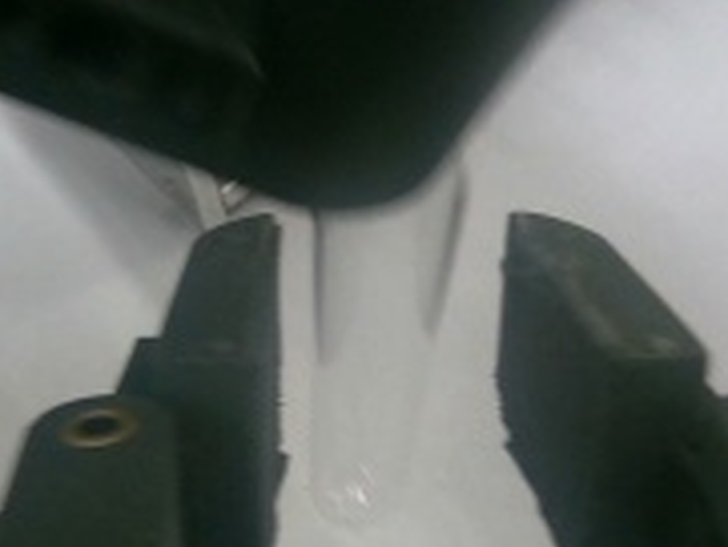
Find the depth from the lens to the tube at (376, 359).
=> About 0.202 meters from the camera.
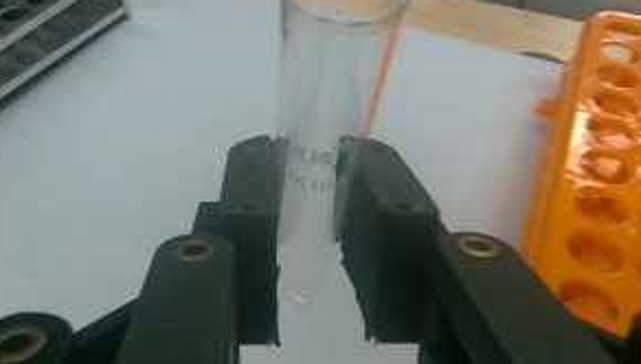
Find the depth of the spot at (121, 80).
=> About 0.315 meters from the camera.
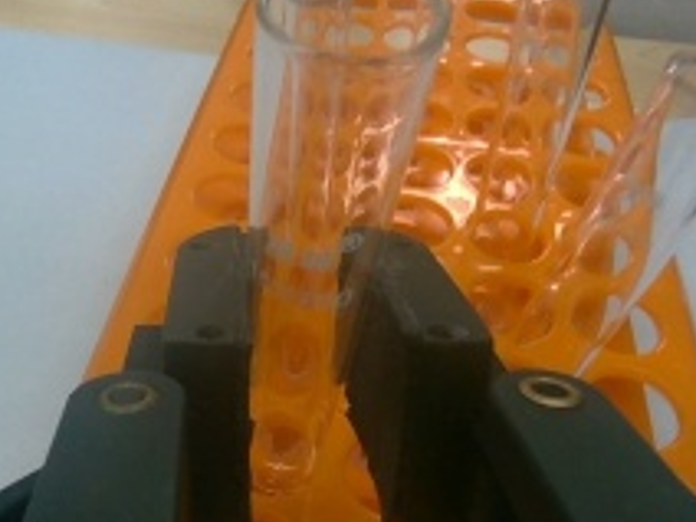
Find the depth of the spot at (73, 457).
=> About 0.061 meters from the camera.
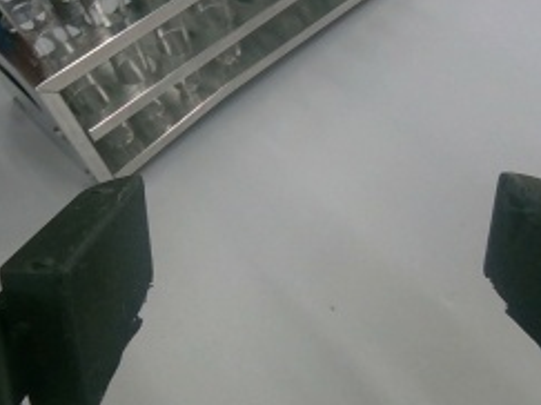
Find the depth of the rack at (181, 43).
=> About 0.213 meters from the camera.
